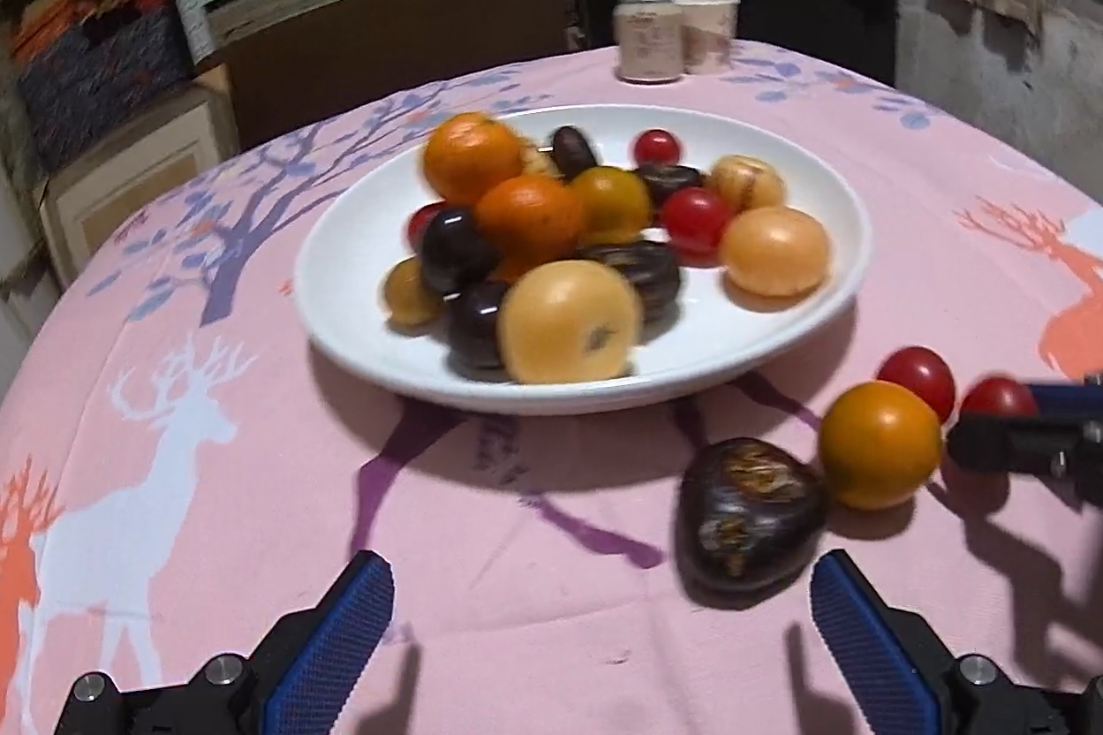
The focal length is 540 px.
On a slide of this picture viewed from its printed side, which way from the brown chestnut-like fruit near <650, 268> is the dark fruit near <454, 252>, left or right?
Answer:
Left.
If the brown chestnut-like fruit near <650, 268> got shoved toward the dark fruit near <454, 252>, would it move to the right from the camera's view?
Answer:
No.
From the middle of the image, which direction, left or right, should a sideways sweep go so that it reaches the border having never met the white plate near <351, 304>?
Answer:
Right.
